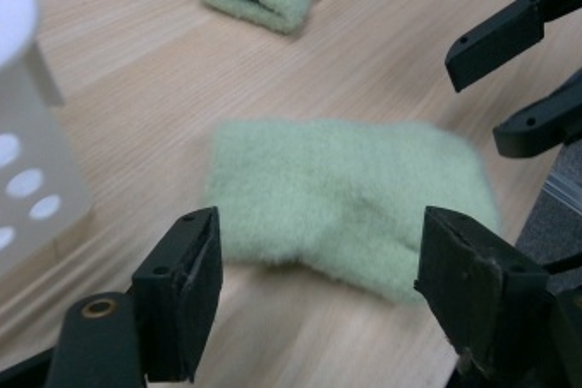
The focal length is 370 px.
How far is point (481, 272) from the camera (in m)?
0.07
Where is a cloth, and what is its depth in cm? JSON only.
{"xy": [325, 184], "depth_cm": 12.6}
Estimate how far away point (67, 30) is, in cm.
17.7
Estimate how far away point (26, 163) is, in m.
0.10
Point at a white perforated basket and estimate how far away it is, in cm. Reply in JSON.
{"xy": [9, 194], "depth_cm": 9.8}
